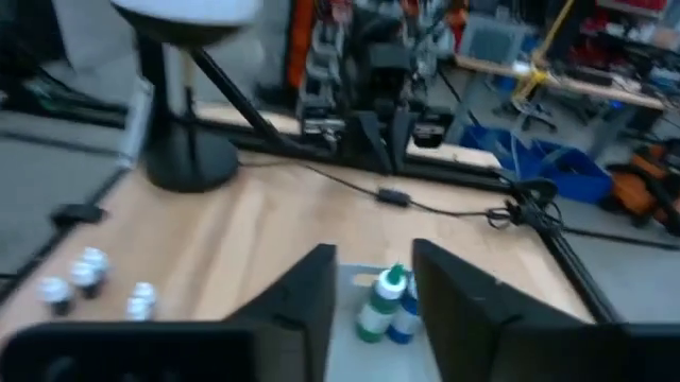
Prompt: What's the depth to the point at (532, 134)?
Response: Approximately 3127 millimetres

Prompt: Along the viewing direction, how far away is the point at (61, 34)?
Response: Approximately 2741 millimetres

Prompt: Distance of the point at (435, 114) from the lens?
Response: Approximately 412 millimetres

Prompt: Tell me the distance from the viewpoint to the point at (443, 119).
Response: Approximately 412 millimetres

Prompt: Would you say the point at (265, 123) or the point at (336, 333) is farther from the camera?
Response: The point at (265, 123)

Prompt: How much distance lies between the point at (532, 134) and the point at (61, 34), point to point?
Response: Approximately 4076 millimetres

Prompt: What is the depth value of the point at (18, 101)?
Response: Approximately 609 millimetres

